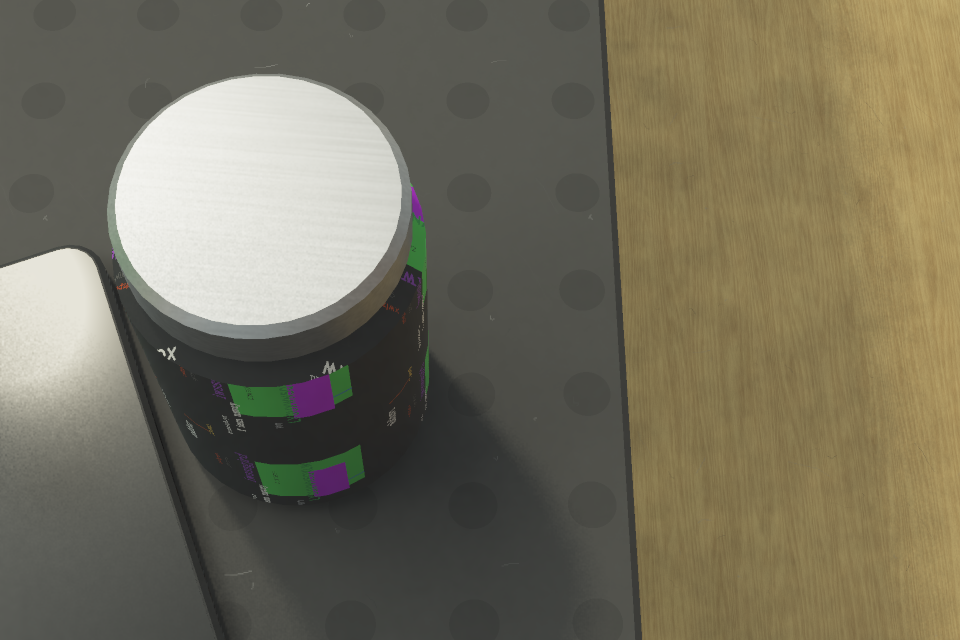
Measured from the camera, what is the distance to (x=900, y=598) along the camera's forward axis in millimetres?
1281

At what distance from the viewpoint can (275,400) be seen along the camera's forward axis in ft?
1.01

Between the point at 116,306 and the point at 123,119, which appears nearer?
the point at 116,306

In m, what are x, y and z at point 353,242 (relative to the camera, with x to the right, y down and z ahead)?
(-0.025, -0.015, 0.293)

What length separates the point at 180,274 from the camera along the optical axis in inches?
11.37

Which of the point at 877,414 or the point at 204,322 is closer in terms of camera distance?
the point at 204,322

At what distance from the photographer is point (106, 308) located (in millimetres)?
391

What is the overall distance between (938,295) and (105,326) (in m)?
1.15

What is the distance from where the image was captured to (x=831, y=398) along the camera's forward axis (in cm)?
135.8

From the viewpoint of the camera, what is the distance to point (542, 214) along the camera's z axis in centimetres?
41.5

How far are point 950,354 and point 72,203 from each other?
111.3cm

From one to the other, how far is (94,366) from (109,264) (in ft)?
0.11

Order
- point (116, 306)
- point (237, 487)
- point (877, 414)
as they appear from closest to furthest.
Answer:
1. point (237, 487)
2. point (116, 306)
3. point (877, 414)

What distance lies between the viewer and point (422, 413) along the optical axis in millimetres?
378

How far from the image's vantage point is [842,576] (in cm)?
128.8

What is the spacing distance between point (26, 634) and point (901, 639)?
104.3cm

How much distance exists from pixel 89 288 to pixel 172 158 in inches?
4.14

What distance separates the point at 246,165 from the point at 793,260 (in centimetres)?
117.0

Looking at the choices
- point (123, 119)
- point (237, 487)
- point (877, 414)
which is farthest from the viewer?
point (877, 414)

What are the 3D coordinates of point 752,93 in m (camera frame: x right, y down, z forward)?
(0.274, -0.228, 1.495)

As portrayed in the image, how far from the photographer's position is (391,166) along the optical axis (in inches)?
11.81

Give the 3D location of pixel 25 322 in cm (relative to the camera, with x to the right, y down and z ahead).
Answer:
(-11.9, 0.1, 38.9)
